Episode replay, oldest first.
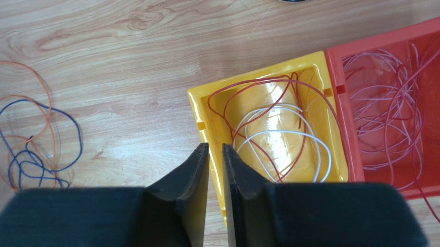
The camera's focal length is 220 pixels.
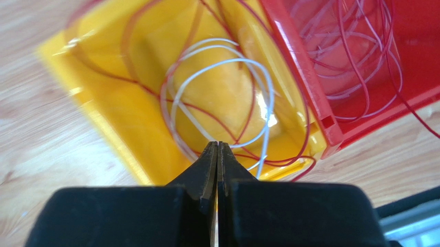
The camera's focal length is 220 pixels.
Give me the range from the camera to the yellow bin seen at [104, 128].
0.135 m
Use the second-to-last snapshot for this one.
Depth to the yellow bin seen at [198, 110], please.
0.196 m
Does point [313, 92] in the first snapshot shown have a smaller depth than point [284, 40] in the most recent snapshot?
no
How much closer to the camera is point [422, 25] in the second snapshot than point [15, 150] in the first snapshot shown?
0.153 m
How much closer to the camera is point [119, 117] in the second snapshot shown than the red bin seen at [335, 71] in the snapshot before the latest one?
0.032 m
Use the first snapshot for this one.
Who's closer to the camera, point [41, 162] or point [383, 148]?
point [383, 148]
